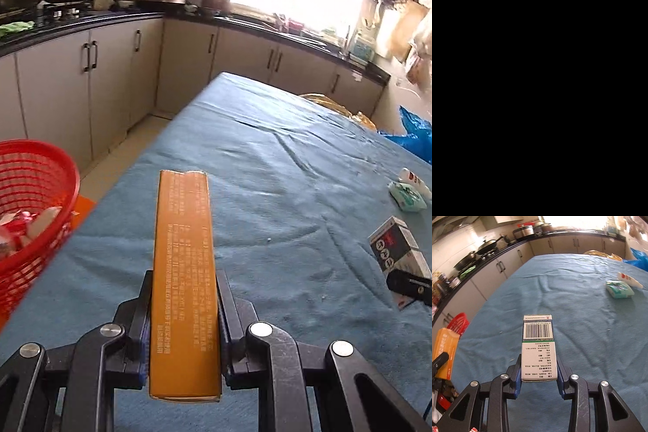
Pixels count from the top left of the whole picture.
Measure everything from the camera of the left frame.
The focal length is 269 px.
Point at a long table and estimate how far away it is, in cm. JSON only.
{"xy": [275, 189], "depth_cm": 30.1}
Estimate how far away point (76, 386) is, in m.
0.05
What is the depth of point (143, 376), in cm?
6.7
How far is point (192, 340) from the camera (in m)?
0.08
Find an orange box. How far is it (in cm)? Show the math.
Position in the image: (183, 280)
Edges: (152, 286), (216, 286)
Size in pixels = 216 - 152 = 64 px
Real size ≈ 2.3 cm
Depth = focal length * real size / size in pixels = 269 * 2.3 / 64 = 9.7 cm
